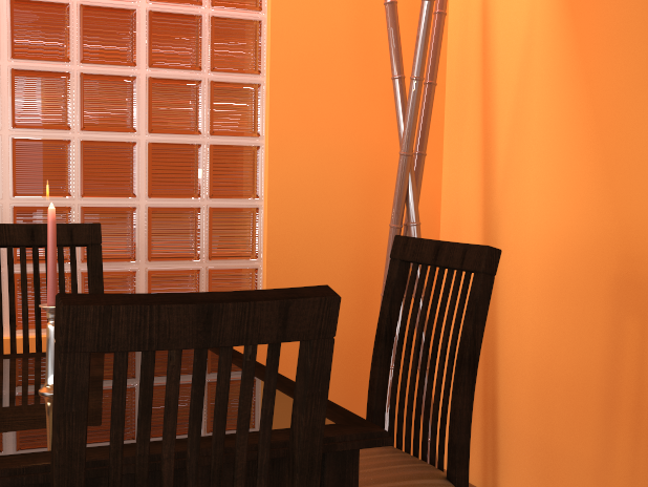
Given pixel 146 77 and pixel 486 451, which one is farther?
pixel 486 451

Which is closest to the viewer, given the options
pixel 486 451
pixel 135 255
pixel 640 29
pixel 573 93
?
pixel 640 29

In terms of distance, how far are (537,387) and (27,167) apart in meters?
1.47

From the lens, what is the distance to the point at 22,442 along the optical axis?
1134 mm

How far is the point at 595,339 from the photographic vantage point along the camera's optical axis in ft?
7.57

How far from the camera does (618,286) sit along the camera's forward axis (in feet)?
7.33

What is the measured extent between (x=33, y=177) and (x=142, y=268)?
38cm

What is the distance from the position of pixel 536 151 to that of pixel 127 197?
111 centimetres

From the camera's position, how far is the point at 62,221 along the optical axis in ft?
8.07

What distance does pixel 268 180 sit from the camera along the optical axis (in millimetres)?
2684

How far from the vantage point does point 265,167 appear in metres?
2.69

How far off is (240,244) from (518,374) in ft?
2.83

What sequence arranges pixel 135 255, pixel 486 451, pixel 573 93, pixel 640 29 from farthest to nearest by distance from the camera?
1. pixel 486 451
2. pixel 135 255
3. pixel 573 93
4. pixel 640 29

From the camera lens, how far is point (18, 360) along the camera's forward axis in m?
1.62

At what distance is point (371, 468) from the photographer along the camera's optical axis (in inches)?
62.0

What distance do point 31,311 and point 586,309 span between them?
143 centimetres

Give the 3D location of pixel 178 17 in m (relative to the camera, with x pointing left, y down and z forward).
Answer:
(0.40, -0.62, 2.55)

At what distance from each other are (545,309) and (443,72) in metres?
0.85

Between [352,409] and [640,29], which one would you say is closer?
[640,29]

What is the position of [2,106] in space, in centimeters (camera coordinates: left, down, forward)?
(83, -35, 238)

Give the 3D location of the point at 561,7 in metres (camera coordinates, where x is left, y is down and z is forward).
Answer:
(-0.60, -0.60, 2.42)

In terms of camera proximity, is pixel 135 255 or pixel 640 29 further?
pixel 135 255

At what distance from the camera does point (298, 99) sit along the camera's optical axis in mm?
2703
